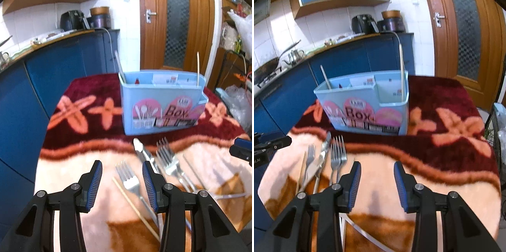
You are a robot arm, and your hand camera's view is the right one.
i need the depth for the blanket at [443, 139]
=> Roughly 20.5 cm
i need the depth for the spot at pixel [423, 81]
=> Roughly 40.1 cm
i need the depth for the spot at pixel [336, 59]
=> Roughly 69.4 cm
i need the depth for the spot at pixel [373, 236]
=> Roughly 11.0 cm
